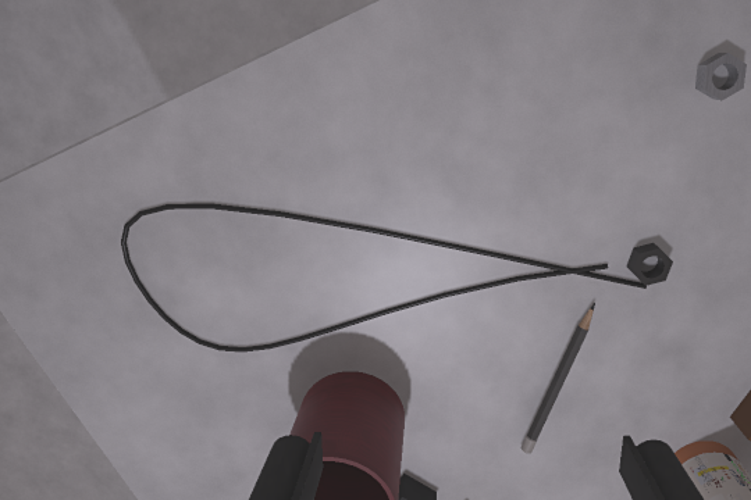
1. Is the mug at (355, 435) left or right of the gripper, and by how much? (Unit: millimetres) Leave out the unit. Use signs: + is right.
-61
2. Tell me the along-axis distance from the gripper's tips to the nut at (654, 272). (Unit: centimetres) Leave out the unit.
28.4
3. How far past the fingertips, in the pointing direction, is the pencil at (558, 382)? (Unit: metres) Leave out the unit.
0.285
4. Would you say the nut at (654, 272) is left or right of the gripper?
right
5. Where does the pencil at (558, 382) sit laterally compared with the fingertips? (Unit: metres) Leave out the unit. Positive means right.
0.087
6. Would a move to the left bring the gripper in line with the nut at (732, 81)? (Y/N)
N
